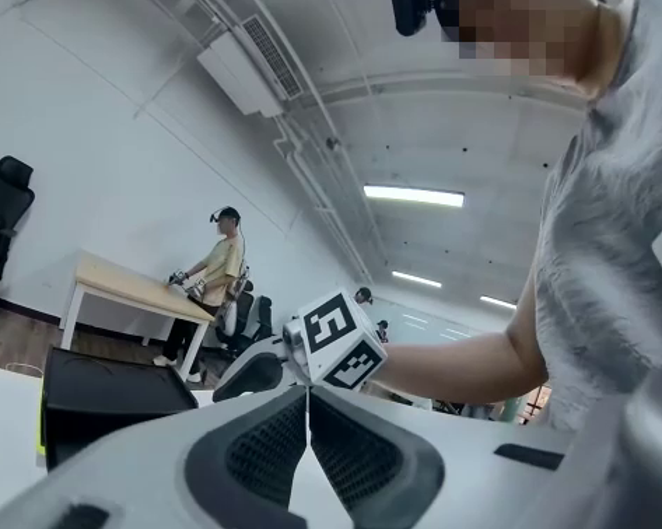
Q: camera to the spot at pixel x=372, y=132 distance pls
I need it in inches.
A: Roughly 104 in
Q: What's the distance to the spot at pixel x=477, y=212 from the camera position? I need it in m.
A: Roughly 3.21 m
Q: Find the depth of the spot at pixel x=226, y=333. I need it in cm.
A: Roughly 239 cm
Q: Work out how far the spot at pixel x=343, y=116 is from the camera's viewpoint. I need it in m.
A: Roughly 2.54 m
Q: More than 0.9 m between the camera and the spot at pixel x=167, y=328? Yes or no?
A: Yes
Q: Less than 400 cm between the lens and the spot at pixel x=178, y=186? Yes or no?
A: Yes
